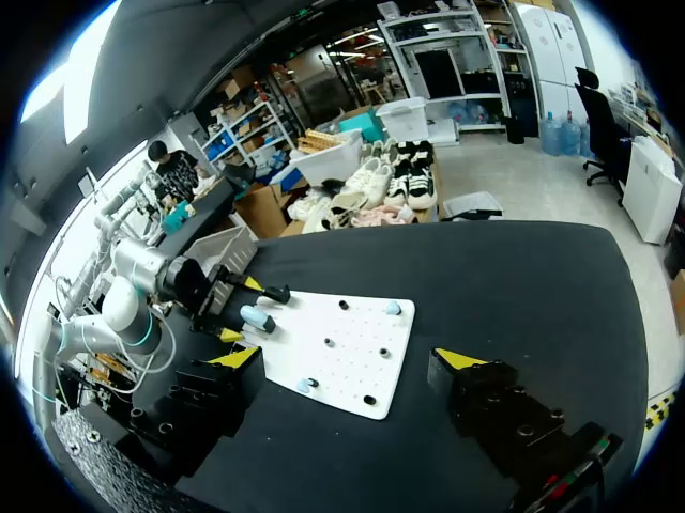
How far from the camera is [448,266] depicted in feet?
1.02

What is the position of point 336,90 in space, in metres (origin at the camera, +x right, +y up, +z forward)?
(-0.197, 3.284, 3.207)

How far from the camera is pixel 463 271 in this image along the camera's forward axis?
0.963 ft

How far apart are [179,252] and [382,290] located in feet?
4.48

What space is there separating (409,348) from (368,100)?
507.7 centimetres

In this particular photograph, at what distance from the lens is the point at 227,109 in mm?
3032

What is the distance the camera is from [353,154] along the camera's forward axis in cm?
113.6

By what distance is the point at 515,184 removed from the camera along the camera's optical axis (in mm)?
1411

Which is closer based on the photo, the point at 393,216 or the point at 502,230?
the point at 502,230

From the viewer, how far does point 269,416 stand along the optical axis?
0.852 ft

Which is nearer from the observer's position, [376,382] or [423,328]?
[376,382]

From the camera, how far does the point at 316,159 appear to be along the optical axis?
3.795 feet

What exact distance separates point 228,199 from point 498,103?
3108 millimetres

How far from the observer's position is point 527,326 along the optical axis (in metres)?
0.20

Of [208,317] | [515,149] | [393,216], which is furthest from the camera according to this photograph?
[515,149]

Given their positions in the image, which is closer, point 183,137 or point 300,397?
point 300,397

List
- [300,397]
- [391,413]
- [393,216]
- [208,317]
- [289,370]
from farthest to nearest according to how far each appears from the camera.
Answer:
[393,216]
[208,317]
[289,370]
[300,397]
[391,413]

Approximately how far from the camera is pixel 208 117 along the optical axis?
357.1cm

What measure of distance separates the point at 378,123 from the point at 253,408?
1.58 meters

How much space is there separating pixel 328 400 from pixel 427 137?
4.643 ft

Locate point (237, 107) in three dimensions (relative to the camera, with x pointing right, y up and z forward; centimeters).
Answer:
(-195.7, 286.5, 290.1)

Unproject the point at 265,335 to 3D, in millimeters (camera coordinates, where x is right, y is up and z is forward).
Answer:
(-138, -114, 355)

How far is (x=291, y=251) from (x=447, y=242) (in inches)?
13.20
